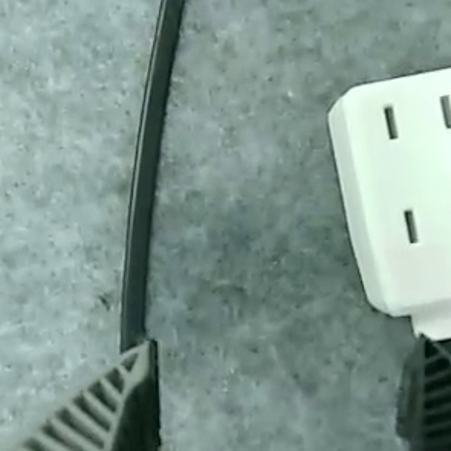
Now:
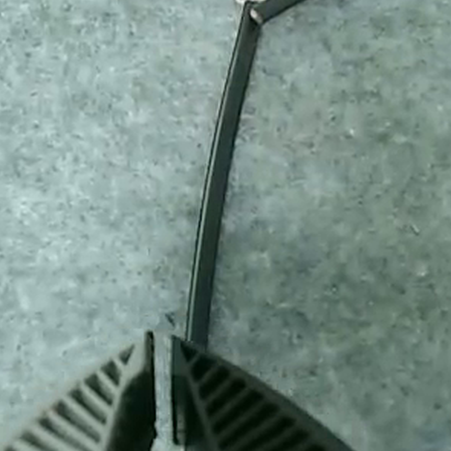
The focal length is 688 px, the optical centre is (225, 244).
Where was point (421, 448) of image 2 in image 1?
[366, 422]
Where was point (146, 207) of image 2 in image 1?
[73, 182]
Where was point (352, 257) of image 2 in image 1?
[293, 228]
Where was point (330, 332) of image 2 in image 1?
[272, 307]
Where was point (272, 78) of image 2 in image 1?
[204, 36]
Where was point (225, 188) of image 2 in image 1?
[157, 159]
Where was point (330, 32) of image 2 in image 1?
out of view
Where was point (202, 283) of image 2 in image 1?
[137, 262]
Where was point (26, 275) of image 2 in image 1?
out of view
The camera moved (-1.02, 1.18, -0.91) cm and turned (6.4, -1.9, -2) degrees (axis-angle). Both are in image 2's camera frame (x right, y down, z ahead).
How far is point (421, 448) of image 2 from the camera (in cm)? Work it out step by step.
Match in image 1: (366, 422)
Lens distortion: small
With the camera's turn undone = (366, 422) rotated by (-6.4, 1.9, 2) degrees = (388, 514)
Disparity in y = 514 - 448 = 66 px
Pixels from centre = 514 - 244 = 270 px
Depth = (focal length * move down - pixels from centre * move ahead) / disparity = (688 * 1.18 - 270 * (-0.91)) / 66 = (811.84 - (-245.7)) / 66 = 1057.54 / 66 = 16.0 cm
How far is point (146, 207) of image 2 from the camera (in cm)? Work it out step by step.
Match in image 1: (73, 182)
Lens distortion: small
With the camera's turn undone = (73, 182) rotated by (-6.4, 1.9, 2) degrees = (98, 254)
Disparity in x = 98 - 146 = -48 px
Pixels from centre = 98 - 225 = -127 px
Depth = (focal length * move right - pixels from centre * move ahead) / disparity = (688 * (-1.02) - (-127) * (-0.91)) / (-48) = (-701.76 - 115.57) / (-48) = -817.33 / (-48) = 17.0 cm
